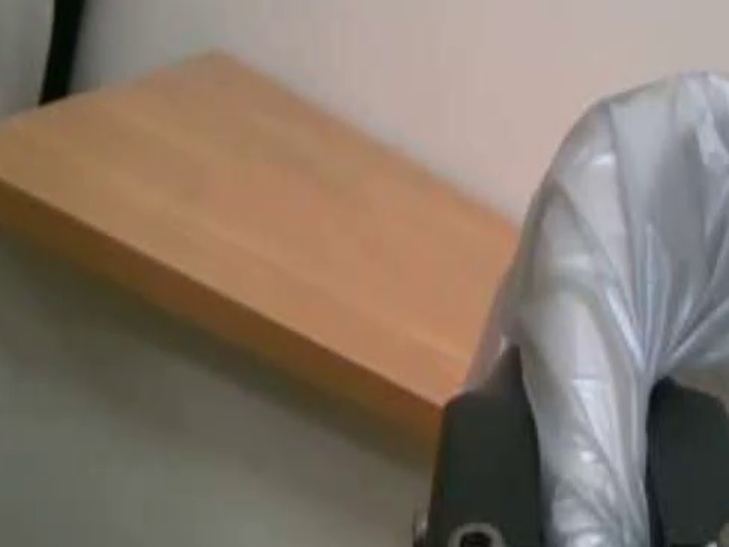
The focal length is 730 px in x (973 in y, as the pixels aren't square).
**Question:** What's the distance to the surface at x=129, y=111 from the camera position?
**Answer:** 39.8 cm

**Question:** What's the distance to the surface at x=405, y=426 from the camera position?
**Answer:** 27.9 cm

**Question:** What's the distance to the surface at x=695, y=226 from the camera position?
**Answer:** 13.2 cm

